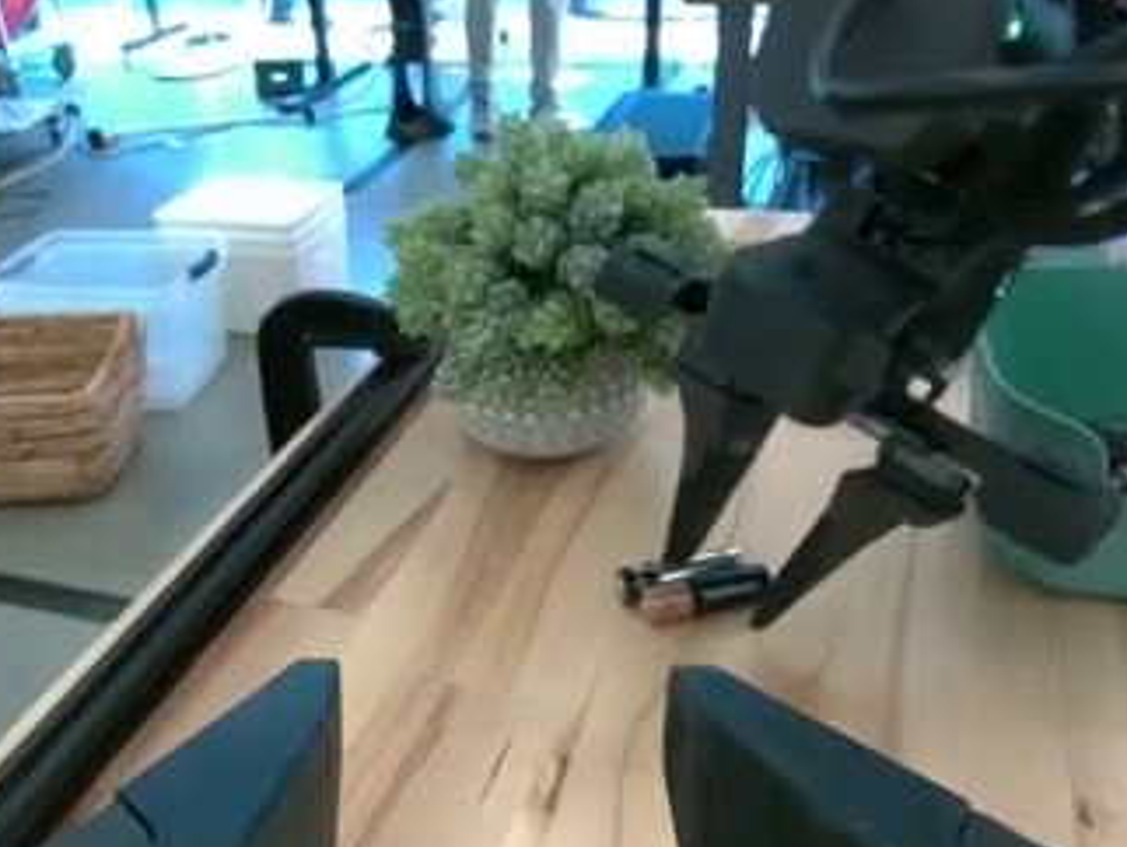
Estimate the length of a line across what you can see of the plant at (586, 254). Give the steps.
True size ≈ 13.8 cm
Opposite edges: (392, 280), (718, 238)
Apparent size = √((718 - 392)² + (280 - 238)²) = 329 px
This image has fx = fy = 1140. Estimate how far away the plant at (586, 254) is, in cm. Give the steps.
Depth = focal length · true size / apparent size = 1140 · 13.8 / 329 = 47.8 cm
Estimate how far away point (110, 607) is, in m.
1.843
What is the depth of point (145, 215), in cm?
350.7
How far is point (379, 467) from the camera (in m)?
0.539
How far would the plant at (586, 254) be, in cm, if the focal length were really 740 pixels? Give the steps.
Depth = focal length · true size / apparent size = 740 · 13.8 / 329 = 31.0 cm
